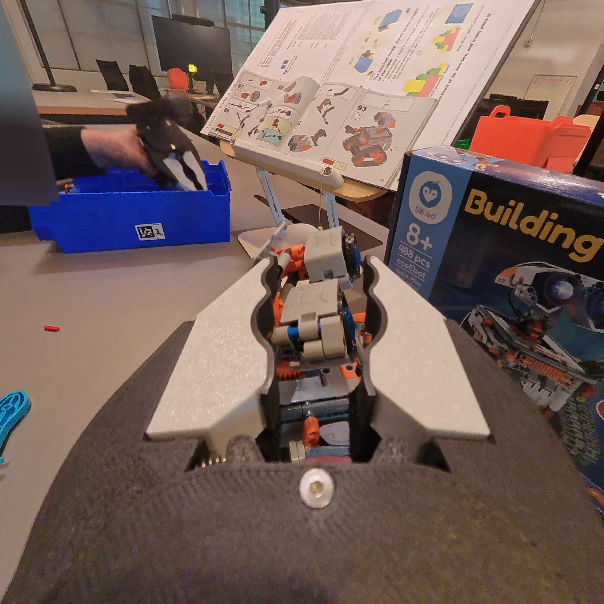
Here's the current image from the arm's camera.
Which of the two, the point at x=74, y=511 or the point at x=362, y=39, is further from the camera? The point at x=362, y=39.
Relative to the camera, is the point at x=100, y=152 nearer than the point at x=21, y=538? Return a boolean. False
How far back from the lens is the point at x=200, y=443, in cm? 6.3 cm.
